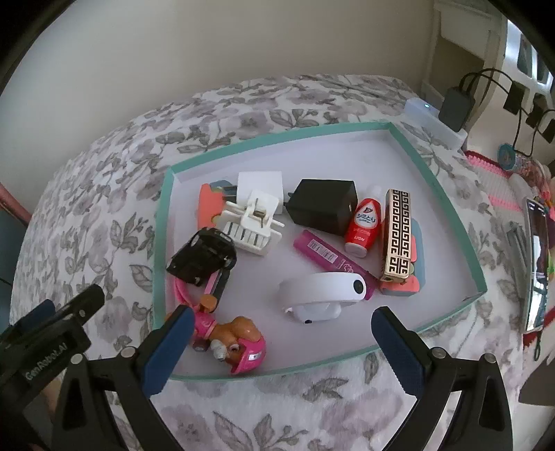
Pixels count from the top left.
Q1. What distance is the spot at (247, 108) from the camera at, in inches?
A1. Approximately 12.1 in.

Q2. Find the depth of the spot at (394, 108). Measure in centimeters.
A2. 27.9 cm from the camera.

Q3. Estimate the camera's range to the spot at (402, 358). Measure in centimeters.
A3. I'd estimate 7.0 cm.

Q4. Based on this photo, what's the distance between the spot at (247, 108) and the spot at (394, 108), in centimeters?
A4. ~25.9 cm

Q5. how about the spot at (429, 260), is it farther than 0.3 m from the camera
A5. nope

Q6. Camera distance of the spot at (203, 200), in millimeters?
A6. The camera is 201 mm from the spot at (203, 200).

